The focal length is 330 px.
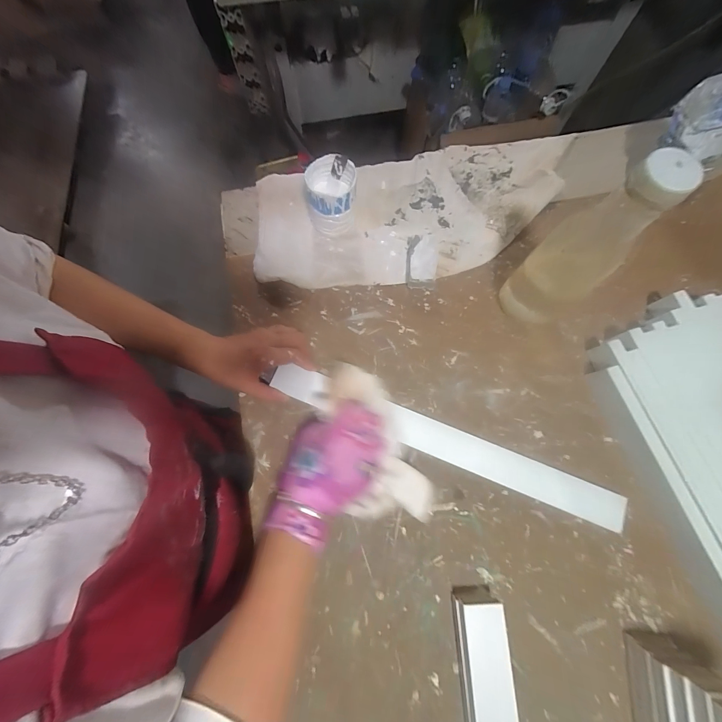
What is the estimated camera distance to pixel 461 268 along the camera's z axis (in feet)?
1.515

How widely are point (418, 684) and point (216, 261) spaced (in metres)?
1.723

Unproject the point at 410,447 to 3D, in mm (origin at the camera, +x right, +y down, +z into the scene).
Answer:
(59, 104, 397)

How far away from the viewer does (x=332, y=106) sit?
4.071 ft

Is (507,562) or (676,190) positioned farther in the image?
(507,562)

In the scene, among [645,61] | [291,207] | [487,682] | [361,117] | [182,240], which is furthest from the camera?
[182,240]

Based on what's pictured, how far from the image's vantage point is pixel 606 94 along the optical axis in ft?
3.645

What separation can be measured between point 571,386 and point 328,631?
40.5cm

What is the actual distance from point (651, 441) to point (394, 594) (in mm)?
334

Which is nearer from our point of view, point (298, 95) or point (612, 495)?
point (612, 495)

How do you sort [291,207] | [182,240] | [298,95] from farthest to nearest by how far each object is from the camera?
1. [182,240]
2. [298,95]
3. [291,207]

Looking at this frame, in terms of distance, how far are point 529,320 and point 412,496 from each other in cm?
27.0

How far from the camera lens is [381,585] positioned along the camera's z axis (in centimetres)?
36.8

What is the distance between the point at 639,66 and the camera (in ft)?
3.328

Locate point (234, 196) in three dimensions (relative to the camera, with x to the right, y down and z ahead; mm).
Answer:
(-198, -257, 499)

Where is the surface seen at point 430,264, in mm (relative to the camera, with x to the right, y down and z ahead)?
(92, -130, 434)

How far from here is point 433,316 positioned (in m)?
0.446

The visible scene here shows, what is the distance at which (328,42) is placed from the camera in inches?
42.50

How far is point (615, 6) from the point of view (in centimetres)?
104.2

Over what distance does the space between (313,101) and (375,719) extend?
1.663 m

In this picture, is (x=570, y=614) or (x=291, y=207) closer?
(x=570, y=614)

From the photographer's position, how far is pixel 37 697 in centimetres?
13.7

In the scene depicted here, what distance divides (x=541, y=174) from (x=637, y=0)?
1141 mm
